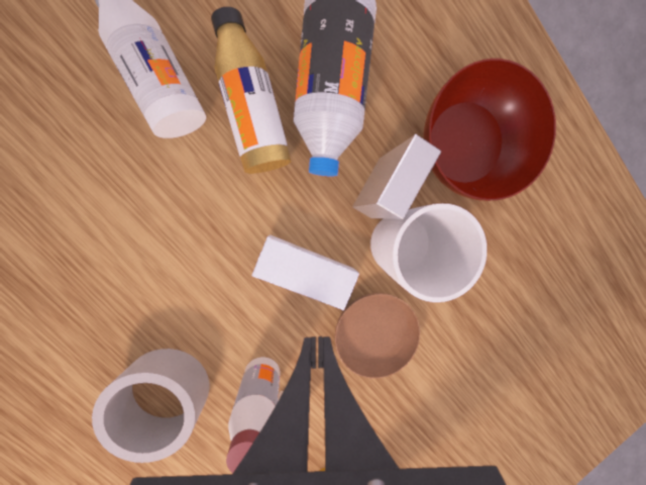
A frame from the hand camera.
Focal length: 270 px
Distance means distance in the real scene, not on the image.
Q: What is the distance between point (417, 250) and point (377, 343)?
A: Approximately 126 mm
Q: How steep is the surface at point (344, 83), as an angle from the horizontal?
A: Approximately 13 degrees
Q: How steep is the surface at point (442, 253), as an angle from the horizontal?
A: Approximately 85 degrees
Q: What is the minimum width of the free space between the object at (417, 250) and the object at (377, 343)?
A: Approximately 22 mm
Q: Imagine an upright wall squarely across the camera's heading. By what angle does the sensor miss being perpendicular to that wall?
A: Approximately 9 degrees
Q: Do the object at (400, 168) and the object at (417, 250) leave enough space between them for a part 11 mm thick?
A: No
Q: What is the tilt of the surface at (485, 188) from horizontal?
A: Approximately 54 degrees
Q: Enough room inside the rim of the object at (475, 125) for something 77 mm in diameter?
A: Yes
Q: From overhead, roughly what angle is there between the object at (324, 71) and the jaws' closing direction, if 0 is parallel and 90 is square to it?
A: Approximately 82 degrees
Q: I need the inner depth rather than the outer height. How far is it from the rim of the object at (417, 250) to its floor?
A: Approximately 87 mm
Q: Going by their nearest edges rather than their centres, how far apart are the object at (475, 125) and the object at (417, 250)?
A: Approximately 28 mm
